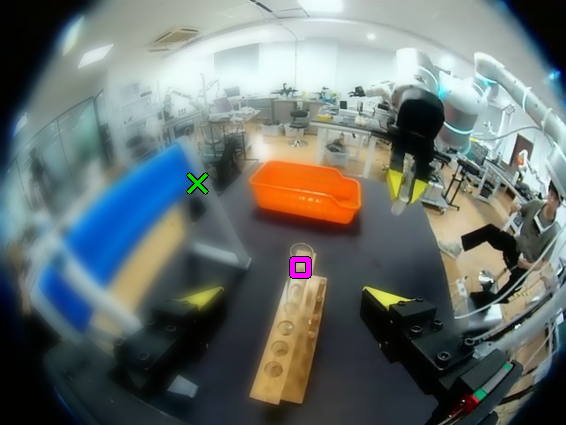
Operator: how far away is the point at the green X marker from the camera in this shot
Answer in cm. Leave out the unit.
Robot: 25.3
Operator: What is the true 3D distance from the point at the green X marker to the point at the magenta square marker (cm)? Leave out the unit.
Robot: 19.5
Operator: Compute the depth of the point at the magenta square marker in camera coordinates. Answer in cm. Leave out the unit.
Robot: 25.8
